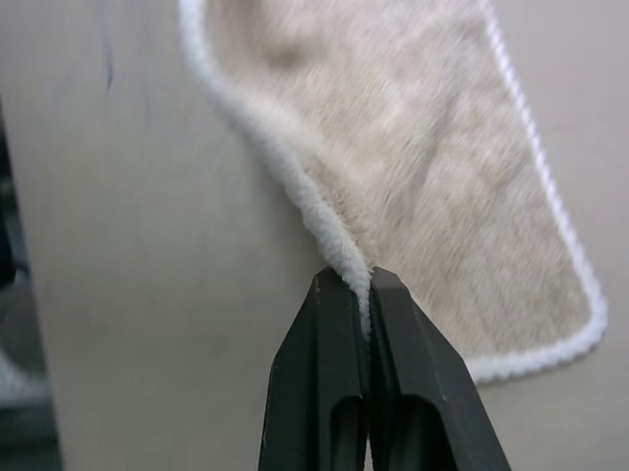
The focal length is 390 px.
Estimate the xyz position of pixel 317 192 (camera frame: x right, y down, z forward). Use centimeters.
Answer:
(0.2, -0.9, 8.3)

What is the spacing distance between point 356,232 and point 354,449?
0.042 meters

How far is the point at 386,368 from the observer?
0.064 meters

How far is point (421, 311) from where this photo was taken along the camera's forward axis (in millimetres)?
72

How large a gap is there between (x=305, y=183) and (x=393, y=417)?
0.048 m

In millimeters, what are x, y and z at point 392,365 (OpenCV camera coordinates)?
(14, 21, 63)

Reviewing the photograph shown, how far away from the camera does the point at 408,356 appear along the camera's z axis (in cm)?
6.3

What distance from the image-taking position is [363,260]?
7.9 centimetres

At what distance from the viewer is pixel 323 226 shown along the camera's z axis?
81 millimetres

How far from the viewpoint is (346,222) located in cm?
8.3

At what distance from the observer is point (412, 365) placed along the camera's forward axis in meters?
0.062

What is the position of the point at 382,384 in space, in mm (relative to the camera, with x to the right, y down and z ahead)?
(12, 25, 64)

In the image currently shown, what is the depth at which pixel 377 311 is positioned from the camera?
0.237 ft

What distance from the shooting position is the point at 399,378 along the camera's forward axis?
6.0 cm
